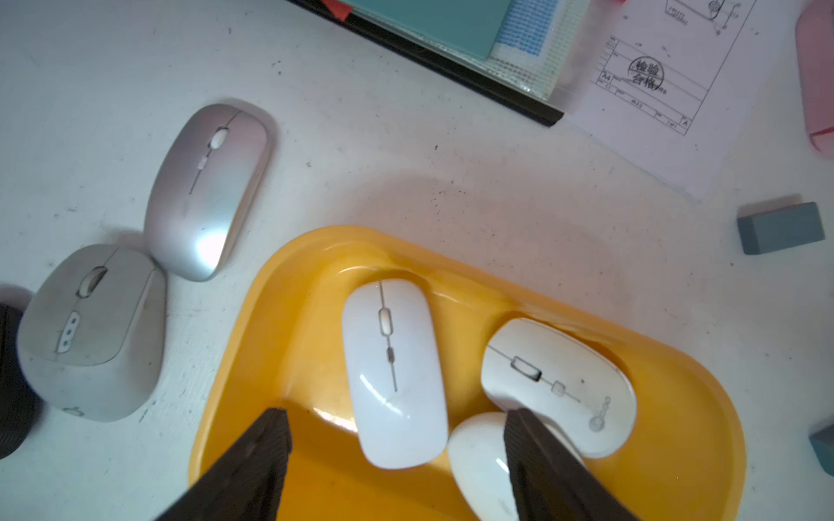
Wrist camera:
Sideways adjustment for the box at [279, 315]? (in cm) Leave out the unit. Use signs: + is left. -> 7.6
